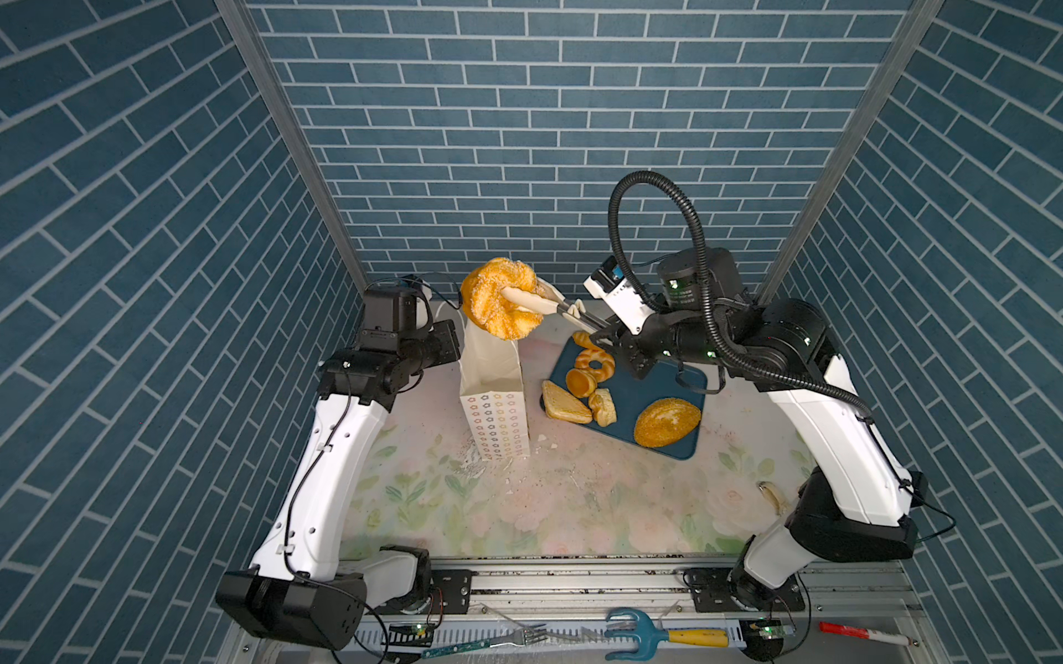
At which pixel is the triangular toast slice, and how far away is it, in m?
(559, 404), 0.948 m
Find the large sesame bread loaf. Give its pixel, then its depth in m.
(662, 422), 0.920 m
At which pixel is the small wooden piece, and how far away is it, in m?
(766, 488), 0.861 m
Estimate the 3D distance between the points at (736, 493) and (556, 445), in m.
0.40
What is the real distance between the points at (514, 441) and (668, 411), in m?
0.36
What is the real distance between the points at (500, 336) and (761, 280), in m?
0.96
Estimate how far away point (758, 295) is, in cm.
127.2
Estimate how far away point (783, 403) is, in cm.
39.4
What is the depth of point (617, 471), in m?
0.91
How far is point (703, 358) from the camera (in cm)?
43.7
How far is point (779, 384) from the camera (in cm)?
38.1
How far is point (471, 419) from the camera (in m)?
0.77
